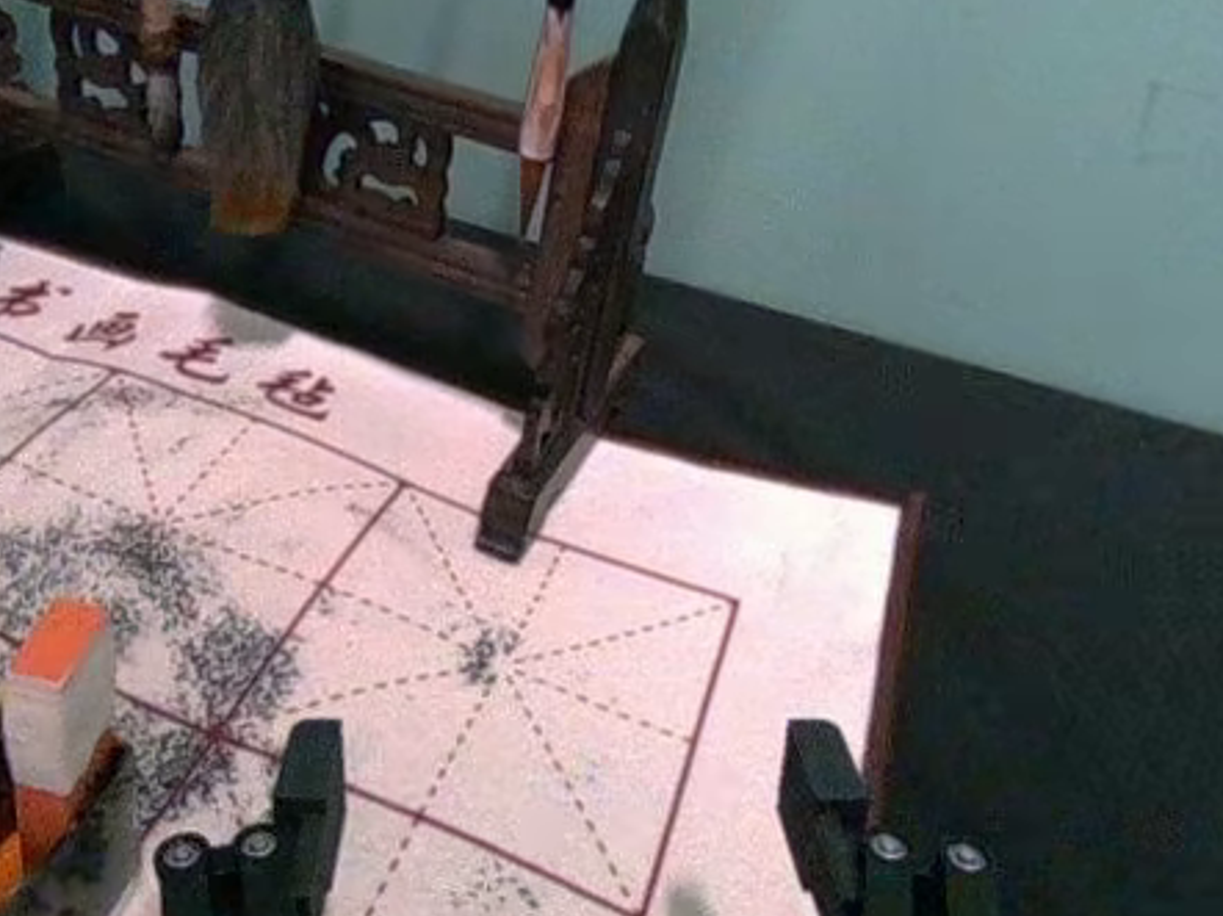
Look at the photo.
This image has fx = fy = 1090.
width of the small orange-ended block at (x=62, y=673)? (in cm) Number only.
1.7

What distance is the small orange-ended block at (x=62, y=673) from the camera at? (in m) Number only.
0.162

